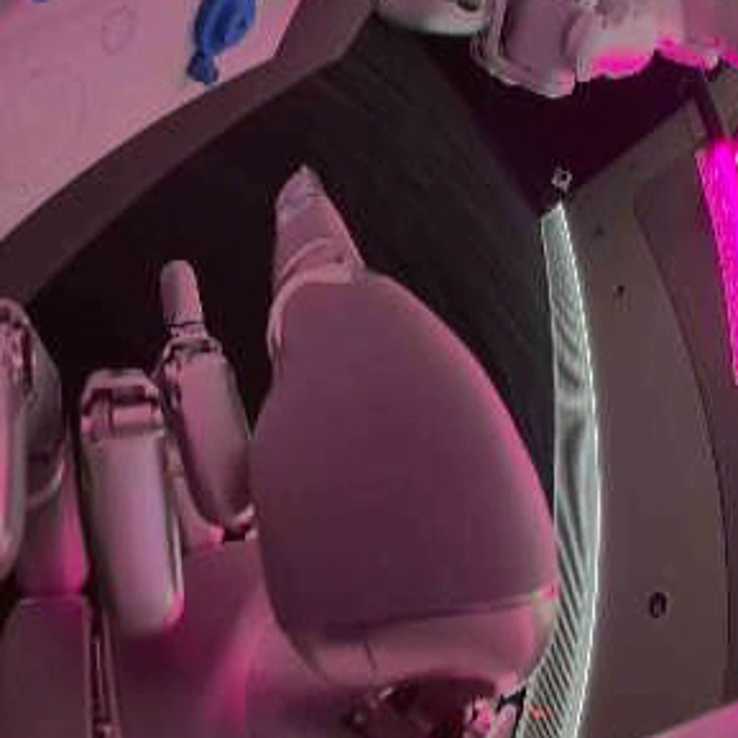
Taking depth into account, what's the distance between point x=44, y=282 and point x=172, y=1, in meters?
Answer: 0.212 meters
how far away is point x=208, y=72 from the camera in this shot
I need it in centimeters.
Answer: 20.3 centimeters
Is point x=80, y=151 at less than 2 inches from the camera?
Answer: No
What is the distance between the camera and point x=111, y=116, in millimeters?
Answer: 153 millimeters
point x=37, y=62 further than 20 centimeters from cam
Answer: No
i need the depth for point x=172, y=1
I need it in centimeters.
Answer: 13.1 centimeters
